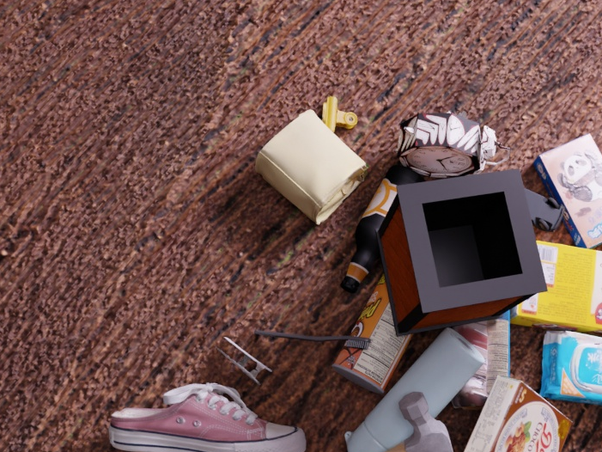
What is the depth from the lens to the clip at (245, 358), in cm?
100.6
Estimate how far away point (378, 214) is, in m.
1.03
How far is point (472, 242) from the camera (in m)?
0.85
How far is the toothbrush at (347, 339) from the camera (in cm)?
100.3
